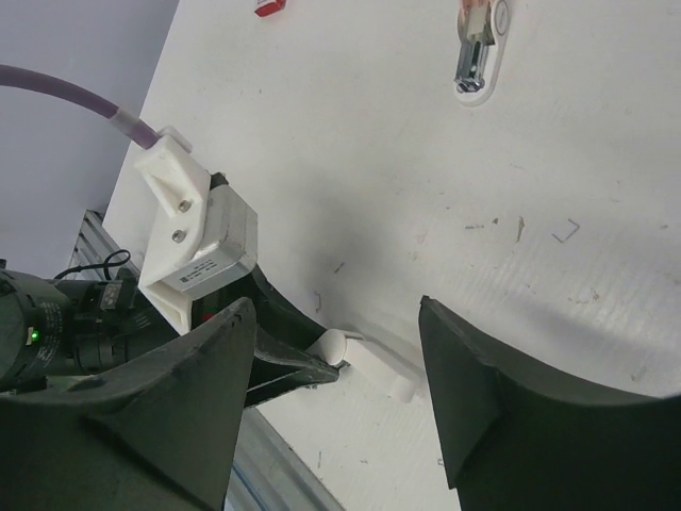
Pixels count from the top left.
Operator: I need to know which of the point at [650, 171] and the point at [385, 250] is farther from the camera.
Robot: the point at [385, 250]
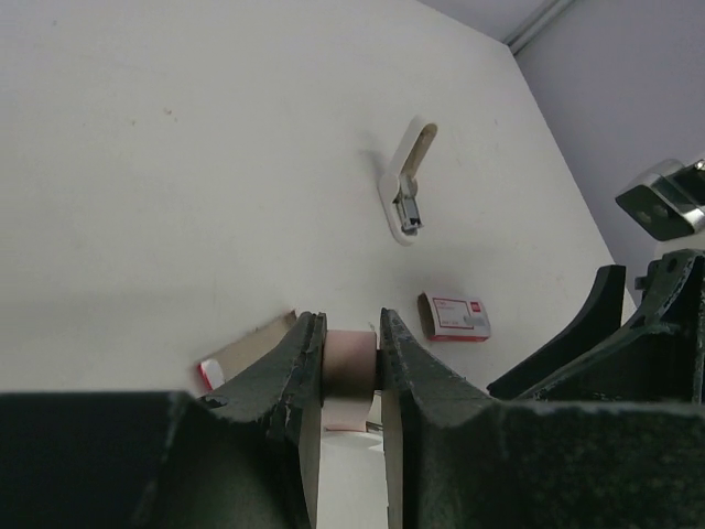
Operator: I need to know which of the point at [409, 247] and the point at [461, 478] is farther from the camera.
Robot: the point at [409, 247]
